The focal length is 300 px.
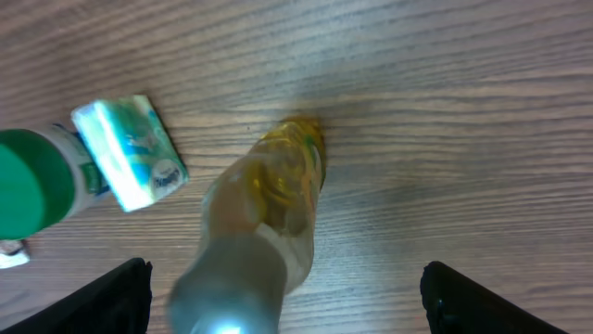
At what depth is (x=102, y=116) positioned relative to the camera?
189mm

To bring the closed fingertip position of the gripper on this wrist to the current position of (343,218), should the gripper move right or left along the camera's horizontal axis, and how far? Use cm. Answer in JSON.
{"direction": "right", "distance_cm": 4.0}

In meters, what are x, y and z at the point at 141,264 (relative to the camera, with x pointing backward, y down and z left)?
(-0.090, 0.030, 0.046)

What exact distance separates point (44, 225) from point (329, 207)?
191 mm

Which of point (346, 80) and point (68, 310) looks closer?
point (68, 310)

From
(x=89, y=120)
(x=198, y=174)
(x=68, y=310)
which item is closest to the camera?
(x=68, y=310)

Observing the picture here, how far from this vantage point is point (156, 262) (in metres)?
0.279

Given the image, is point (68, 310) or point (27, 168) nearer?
point (68, 310)

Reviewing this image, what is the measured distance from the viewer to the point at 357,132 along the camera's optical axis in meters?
0.220

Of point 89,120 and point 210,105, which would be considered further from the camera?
point 210,105

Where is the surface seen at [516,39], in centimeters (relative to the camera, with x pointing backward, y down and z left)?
(-19.0, -8.0, -14.2)

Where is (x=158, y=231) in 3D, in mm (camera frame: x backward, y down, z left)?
(-269, 59, 121)

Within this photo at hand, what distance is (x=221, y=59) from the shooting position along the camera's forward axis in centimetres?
21.8

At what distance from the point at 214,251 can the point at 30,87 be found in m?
0.268

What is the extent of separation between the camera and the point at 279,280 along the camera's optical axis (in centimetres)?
8.8

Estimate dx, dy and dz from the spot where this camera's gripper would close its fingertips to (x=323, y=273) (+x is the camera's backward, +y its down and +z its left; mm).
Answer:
(-163, 58, -26)

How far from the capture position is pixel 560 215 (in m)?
0.217

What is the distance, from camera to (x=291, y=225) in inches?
4.26

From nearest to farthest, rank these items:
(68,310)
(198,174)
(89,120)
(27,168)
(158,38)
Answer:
1. (68,310)
2. (27,168)
3. (89,120)
4. (158,38)
5. (198,174)

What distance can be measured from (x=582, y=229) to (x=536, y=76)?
119mm

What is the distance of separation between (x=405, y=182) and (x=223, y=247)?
0.175m

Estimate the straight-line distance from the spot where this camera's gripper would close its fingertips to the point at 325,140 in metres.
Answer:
0.143

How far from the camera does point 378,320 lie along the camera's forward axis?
264 millimetres

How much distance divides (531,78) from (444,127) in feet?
0.198

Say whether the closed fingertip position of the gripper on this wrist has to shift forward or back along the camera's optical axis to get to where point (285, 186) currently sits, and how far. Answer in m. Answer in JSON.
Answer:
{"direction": "forward", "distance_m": 0.026}

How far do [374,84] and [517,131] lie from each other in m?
0.103

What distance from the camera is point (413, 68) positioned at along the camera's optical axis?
203mm
